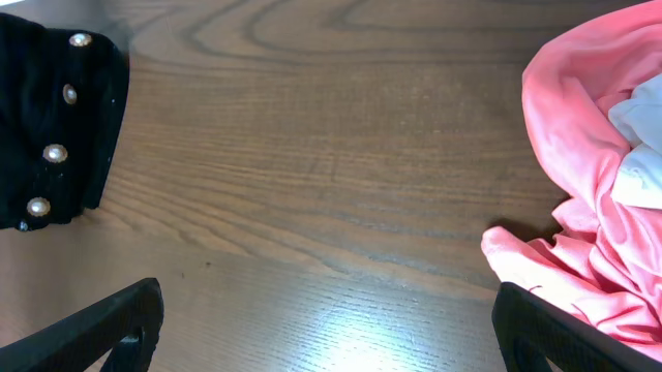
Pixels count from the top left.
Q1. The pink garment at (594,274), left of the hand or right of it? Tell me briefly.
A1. For the pink garment at (594,274), it's right.

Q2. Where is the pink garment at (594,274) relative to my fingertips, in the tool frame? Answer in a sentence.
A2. It's 17.0 centimeters to the right, 6.9 centimeters down and 9.9 centimeters forward.

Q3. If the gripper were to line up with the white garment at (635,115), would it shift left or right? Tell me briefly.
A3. Looks like right.

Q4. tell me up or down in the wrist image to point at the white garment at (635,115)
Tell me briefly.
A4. I'd say up.

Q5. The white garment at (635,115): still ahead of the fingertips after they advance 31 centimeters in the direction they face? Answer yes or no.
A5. no

